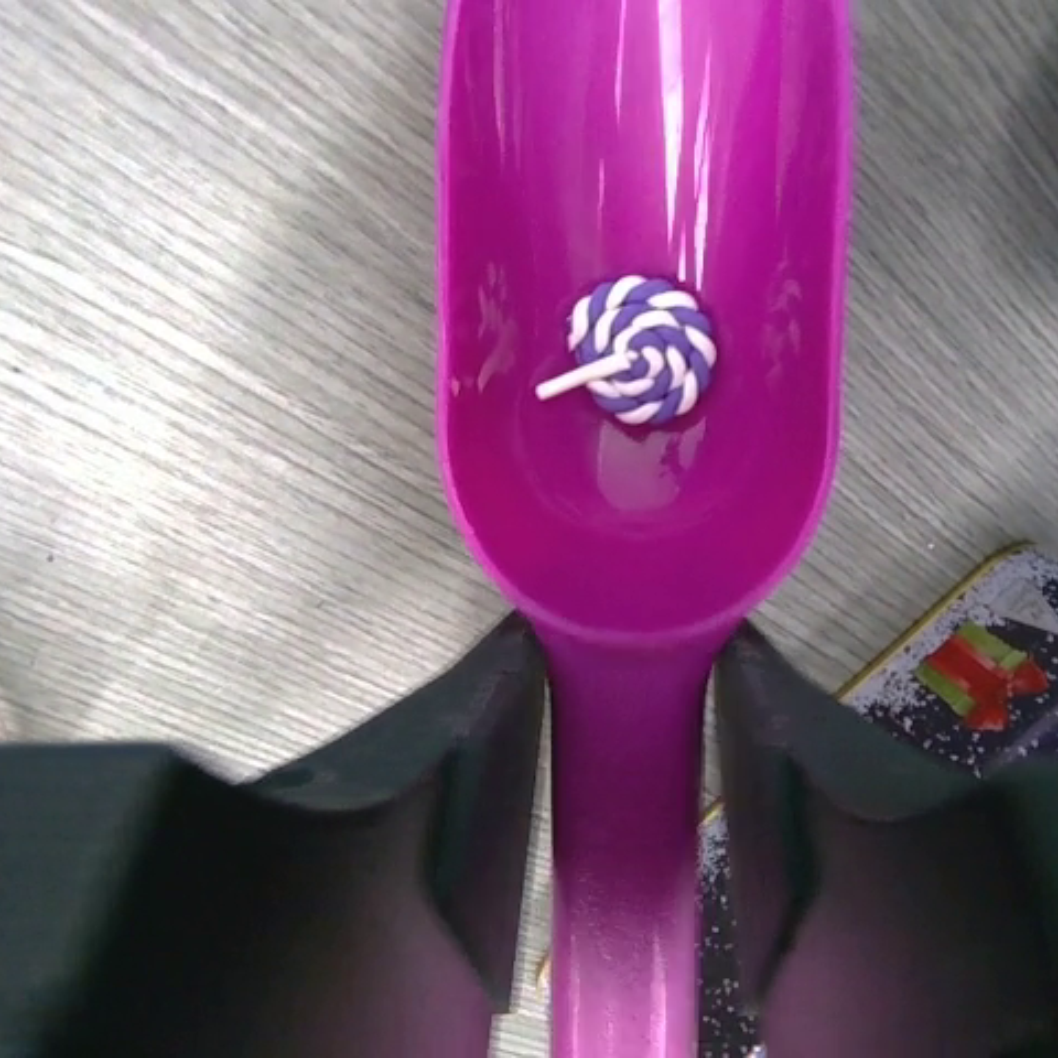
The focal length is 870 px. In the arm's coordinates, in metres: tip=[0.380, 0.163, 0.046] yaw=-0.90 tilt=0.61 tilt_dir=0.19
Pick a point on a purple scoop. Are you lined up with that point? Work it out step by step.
Purple scoop: at (664, 137)
Where the gripper would land if lowered vertically: (628, 632)
Gap right in the image ≈ 0.007 m
Gap up in the image ≈ 0.079 m
Image right, in the arm's axes = (cos(yaw), sin(yaw)) = (cos(-0.90), sin(-0.90)) = (0.622, -0.783)
Image up, in the arm's axes = (-sin(yaw), cos(yaw)) = (0.783, 0.622)
Move = gap right · image right + gap up · image up = 0.007 · (0.622, -0.783) + 0.079 · (0.783, 0.622) = (0.066, 0.044) m
Target = tip + move = (0.380, 0.163) + (0.066, 0.044) = (0.446, 0.207) m
Length of the move = √(0.066² + 0.044²) = 0.079 m
Lined up (within 0.02 m)? 0.079 ≥ 0.02, so no
